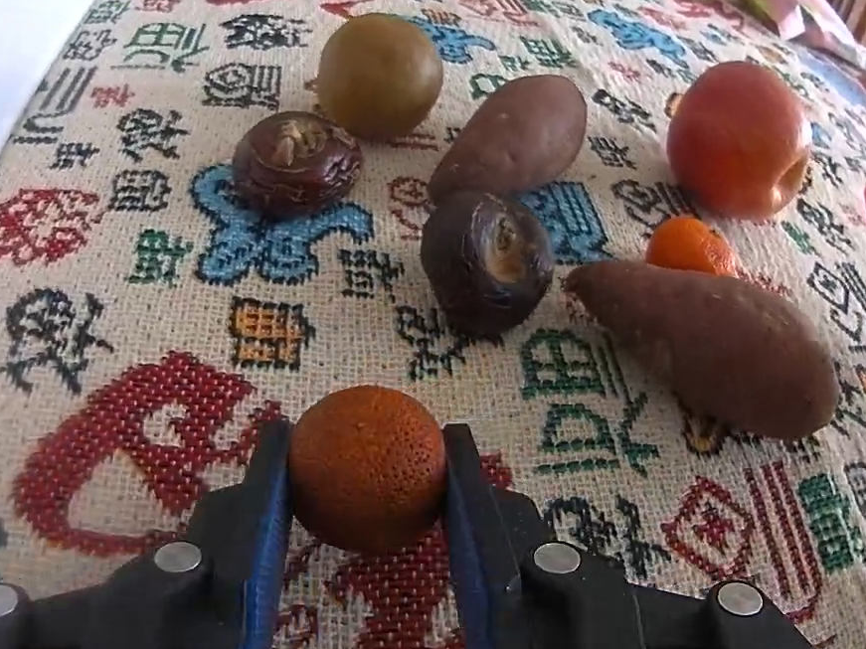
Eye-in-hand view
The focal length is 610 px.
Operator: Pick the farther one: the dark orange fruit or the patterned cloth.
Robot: the patterned cloth
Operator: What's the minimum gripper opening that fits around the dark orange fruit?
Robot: roughly 2.7 cm
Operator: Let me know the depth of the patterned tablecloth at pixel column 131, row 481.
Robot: roughly 13.0 cm
